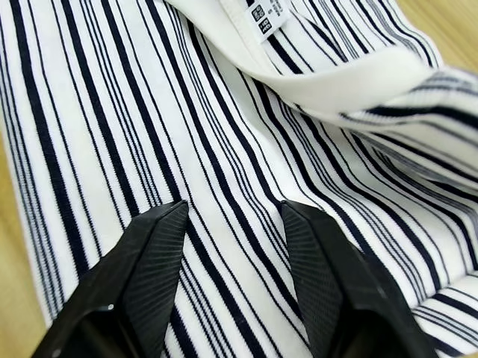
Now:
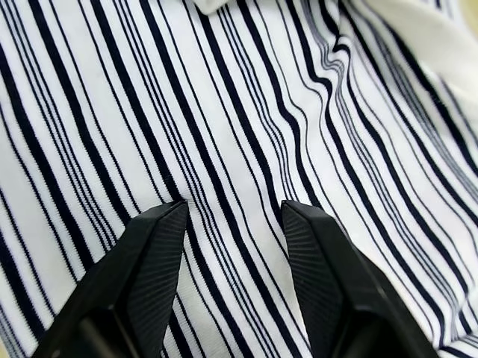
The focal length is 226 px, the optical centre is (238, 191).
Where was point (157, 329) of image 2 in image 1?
on the gripper
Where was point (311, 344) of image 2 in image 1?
on the gripper
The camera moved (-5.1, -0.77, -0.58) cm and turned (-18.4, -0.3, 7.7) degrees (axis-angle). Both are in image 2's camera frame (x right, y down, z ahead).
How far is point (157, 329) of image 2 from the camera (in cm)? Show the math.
Same point in image 1: it moves with the camera, so can't triangulate
Depth by eye: about 6.8 cm
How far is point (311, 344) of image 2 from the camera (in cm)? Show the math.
Same point in image 1: it moves with the camera, so can't triangulate
Depth by eye: about 6.9 cm
